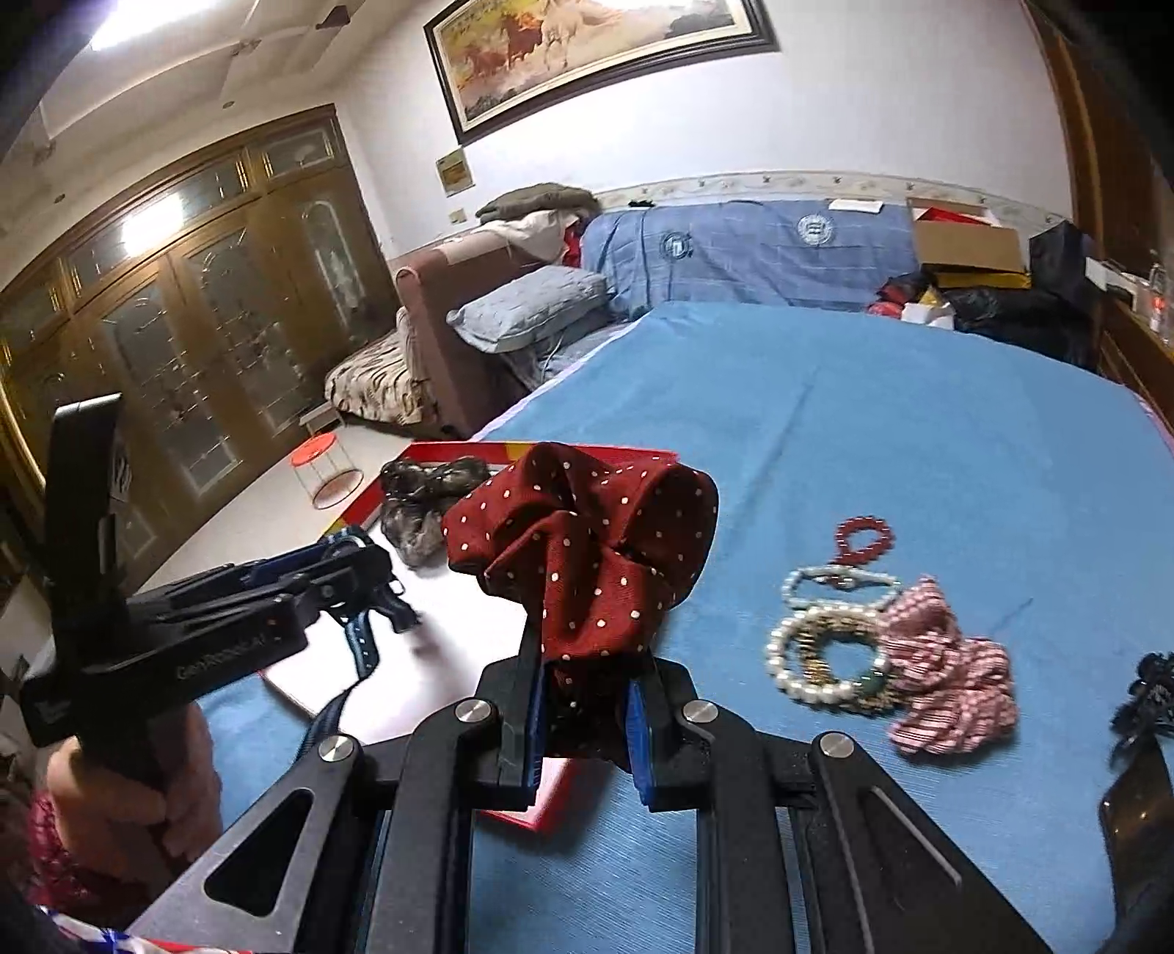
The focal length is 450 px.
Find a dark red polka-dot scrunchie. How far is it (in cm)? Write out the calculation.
Pixel: (588, 551)
Endpoints: (517, 460), (670, 610)
Size in the image = sqrt((670 - 517)^2 + (610 - 460)^2) = 214 px
Real size ≈ 5.0 cm
Depth = focal length * real size / size in the image = 450 * 5.0 / 214 = 10.5 cm
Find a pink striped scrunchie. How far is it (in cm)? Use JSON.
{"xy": [947, 683], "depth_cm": 13.5}
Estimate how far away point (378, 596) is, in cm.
19.5
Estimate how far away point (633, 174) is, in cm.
168.8
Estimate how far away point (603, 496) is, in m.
0.109
